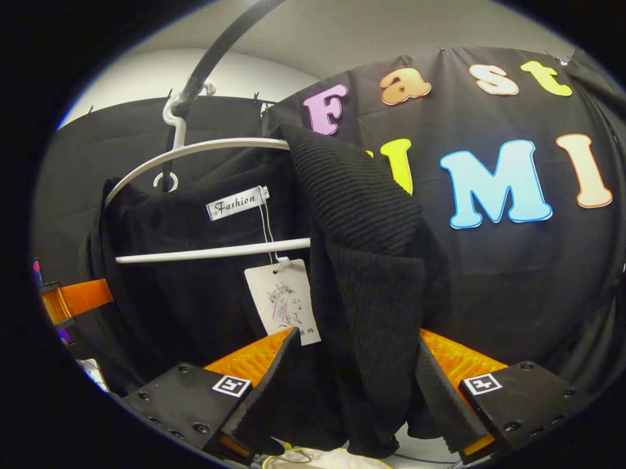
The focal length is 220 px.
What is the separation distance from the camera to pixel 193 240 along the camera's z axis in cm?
17.0

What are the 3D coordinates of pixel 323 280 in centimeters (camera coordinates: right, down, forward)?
(0.6, 3.3, 13.5)

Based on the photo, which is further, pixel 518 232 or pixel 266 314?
pixel 518 232

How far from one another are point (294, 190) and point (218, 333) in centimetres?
16.3

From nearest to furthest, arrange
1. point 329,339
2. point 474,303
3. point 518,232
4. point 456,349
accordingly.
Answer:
point 456,349 < point 329,339 < point 518,232 < point 474,303

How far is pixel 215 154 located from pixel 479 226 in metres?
1.53

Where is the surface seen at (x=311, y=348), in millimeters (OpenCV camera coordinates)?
(-6, 111, 165)

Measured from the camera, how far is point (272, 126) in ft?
4.01

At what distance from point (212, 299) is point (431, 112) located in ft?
2.97

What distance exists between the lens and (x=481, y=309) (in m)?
0.52

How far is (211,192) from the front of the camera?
0.17m

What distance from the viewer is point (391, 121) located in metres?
0.74

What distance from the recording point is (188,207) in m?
0.17

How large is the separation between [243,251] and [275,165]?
0.243ft

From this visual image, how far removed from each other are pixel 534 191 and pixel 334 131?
89.7 cm

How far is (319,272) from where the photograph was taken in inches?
5.33

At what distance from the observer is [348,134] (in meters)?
0.89

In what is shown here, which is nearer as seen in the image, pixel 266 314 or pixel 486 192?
pixel 266 314

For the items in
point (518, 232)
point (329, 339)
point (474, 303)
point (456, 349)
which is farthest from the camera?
point (474, 303)

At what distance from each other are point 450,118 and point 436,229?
1.572 feet

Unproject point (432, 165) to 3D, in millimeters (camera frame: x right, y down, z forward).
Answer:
(405, -280, 640)

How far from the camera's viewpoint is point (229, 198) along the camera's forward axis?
16.3 cm

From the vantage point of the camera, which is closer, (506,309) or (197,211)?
(197,211)
